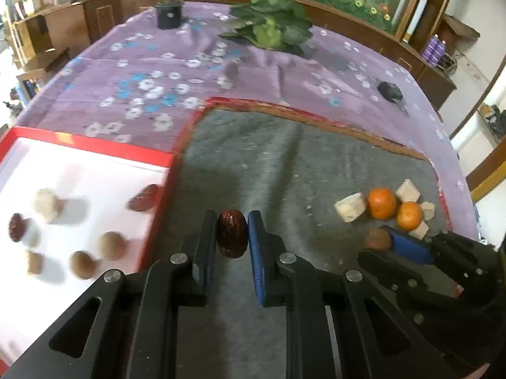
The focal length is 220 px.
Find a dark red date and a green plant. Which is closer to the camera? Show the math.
Dark red date: pixel (232, 226), depth ~ 11.1 cm
Green plant: pixel (272, 22), depth ~ 31.9 cm
Comparison: 11.1 < 31.9
Closer: dark red date
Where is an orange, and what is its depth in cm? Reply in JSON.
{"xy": [382, 200], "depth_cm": 17.5}
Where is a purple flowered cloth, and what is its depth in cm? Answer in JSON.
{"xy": [136, 86], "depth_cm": 27.1}
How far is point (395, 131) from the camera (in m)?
0.276
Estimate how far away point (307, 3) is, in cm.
88.8
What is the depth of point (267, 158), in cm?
21.5
